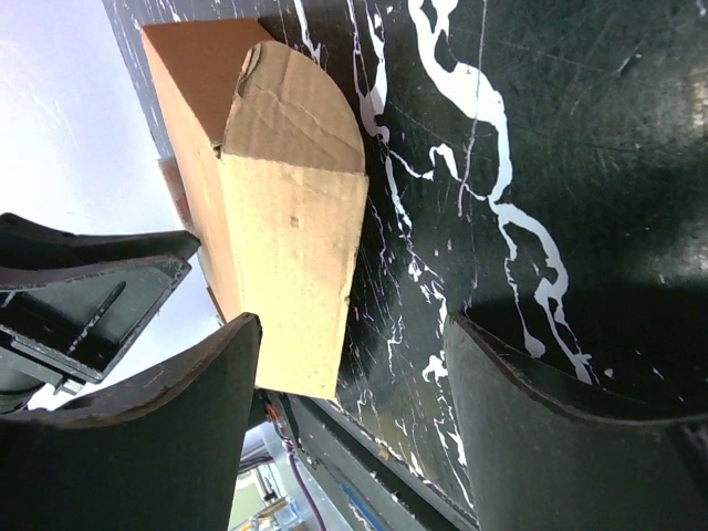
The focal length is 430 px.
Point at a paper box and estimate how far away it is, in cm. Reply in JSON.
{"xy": [263, 129], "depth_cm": 14.1}
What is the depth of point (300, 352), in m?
0.22
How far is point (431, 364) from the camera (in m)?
0.18
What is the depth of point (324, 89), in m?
0.15
